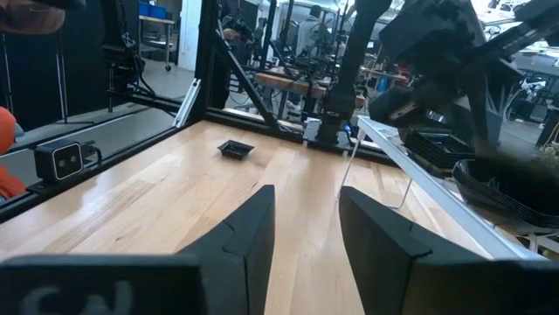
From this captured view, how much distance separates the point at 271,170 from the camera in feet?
1.896

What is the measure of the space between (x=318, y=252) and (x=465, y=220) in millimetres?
199

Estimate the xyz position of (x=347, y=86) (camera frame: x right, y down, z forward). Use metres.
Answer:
(0.159, -0.171, 0.669)

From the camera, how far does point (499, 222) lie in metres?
0.201

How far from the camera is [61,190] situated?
15.29 inches

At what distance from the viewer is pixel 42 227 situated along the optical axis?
317mm

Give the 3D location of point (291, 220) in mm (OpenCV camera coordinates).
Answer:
(17, 94, 428)

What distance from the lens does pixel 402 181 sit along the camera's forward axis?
65.9 cm

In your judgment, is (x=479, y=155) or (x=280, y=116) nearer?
(x=479, y=155)

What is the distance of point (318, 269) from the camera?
0.345m

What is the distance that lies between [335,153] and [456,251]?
70.2 cm

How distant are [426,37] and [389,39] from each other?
0.108 ft

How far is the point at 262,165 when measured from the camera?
0.587 m

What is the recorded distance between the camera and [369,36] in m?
0.605

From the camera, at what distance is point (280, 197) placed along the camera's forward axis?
48.5 centimetres

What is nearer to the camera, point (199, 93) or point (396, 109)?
point (396, 109)

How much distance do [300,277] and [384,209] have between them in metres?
0.272

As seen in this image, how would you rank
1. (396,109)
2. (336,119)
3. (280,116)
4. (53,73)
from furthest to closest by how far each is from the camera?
(53,73) > (280,116) > (336,119) > (396,109)

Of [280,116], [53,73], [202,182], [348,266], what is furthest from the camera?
[53,73]

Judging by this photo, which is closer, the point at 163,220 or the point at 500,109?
the point at 500,109

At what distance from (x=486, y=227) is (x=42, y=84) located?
2.206m

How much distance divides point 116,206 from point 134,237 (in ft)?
0.230

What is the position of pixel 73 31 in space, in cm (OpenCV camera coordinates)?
(-126.1, -77.5, 171.7)
